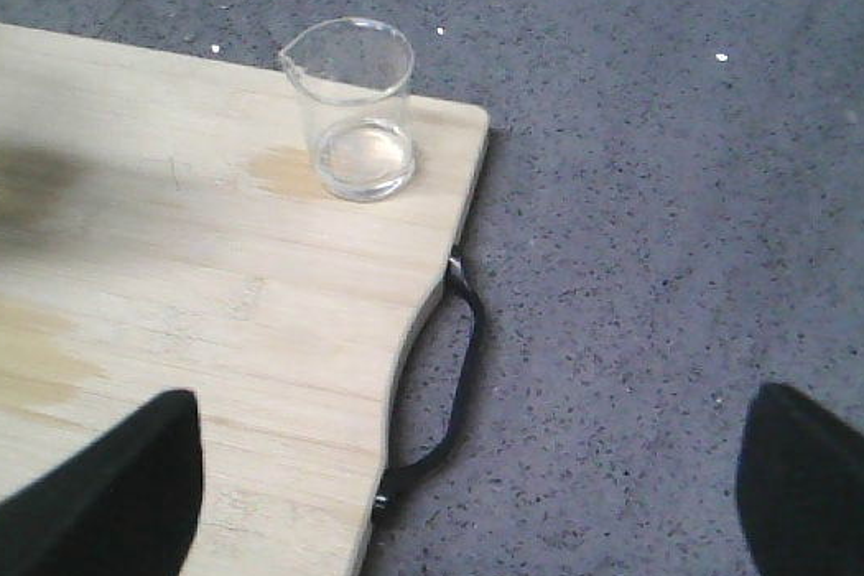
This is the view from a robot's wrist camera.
claw tip to the black handle distance = 16.2 centimeters.
